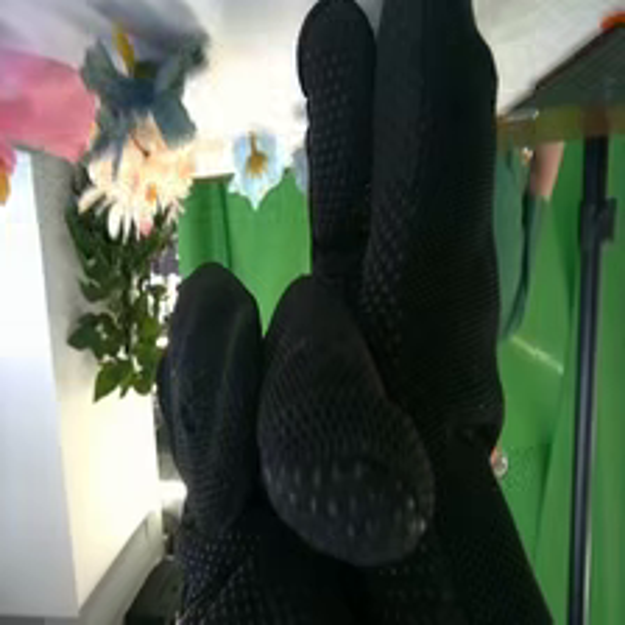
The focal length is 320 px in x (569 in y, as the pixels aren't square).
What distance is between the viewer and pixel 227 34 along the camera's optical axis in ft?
0.326

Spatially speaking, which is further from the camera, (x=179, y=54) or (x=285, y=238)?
(x=285, y=238)

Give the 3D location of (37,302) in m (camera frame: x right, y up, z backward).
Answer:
(-1.401, 0.021, -1.573)

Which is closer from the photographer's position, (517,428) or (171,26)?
(171,26)

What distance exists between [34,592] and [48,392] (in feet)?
2.145

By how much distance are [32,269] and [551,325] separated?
2250 millimetres

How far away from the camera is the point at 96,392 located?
1707 millimetres

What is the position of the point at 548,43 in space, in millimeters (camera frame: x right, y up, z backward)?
(101, 65, -136)

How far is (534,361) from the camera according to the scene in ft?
3.256

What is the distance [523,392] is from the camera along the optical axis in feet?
3.303

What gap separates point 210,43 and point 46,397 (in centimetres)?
203.2

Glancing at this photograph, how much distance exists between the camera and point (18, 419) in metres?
1.608

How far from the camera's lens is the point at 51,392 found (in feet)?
5.226

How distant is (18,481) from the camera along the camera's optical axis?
163.5cm

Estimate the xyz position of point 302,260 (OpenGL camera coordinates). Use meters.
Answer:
(-0.042, 0.089, -1.012)

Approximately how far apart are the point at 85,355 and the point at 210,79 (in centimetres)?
199.9

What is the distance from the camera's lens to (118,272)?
1.645 metres

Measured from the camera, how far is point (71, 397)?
1640 millimetres

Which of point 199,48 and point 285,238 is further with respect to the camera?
point 285,238

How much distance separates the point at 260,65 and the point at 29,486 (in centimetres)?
219.6

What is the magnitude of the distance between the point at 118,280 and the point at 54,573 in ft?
3.154
